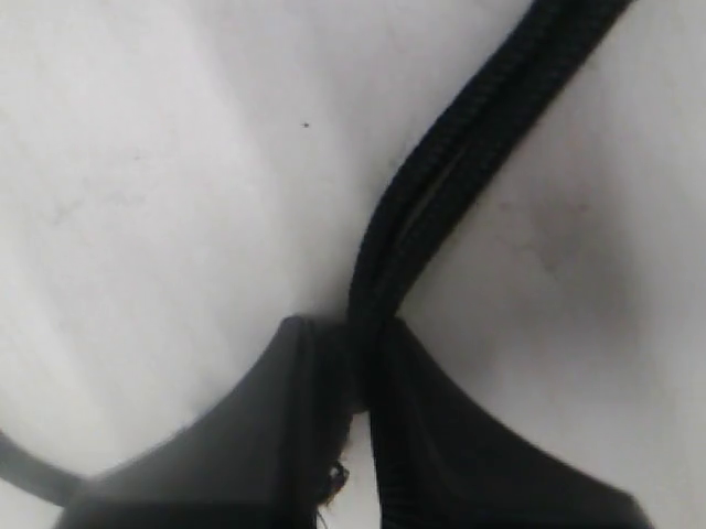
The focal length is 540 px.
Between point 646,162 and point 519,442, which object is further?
point 646,162

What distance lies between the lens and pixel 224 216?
128mm

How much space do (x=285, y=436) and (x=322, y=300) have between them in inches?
2.44

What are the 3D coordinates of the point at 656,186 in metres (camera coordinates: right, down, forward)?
(0.062, -0.011, 0.112)

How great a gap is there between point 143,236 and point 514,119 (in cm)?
8.9

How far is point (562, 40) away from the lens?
0.315 feet

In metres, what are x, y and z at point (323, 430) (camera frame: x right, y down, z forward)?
(-0.006, 0.045, 0.128)

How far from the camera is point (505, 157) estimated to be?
10.4 cm

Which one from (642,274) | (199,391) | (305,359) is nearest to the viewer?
(305,359)

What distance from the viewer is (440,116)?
10.3cm

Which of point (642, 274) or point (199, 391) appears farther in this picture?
point (199, 391)

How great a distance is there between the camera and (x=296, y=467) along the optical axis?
0.077m

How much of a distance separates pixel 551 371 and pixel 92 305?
11.6 centimetres

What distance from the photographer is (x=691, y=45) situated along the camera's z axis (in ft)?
0.336

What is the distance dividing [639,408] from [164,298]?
0.118m

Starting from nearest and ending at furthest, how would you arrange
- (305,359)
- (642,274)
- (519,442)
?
1. (519,442)
2. (305,359)
3. (642,274)

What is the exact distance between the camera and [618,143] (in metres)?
0.110

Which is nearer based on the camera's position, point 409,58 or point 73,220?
point 409,58

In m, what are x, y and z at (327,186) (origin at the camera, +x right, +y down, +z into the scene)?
(-0.005, -0.012, 0.122)

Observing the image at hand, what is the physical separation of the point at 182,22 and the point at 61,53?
29 millimetres

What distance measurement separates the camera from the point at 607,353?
0.125 meters

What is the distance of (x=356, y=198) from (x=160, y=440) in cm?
9.0

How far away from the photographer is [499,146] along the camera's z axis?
0.102 metres
